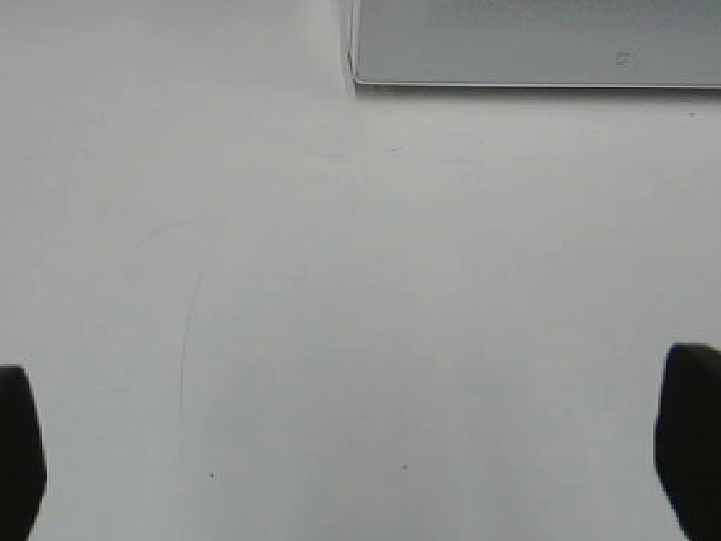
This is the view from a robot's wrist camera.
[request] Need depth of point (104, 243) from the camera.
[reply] approximately 454 millimetres
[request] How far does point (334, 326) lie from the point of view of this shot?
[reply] approximately 423 millimetres
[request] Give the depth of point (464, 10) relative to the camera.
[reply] approximately 488 millimetres
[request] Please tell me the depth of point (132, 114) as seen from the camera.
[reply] approximately 524 millimetres
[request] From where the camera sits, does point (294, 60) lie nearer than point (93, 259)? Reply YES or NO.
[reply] NO
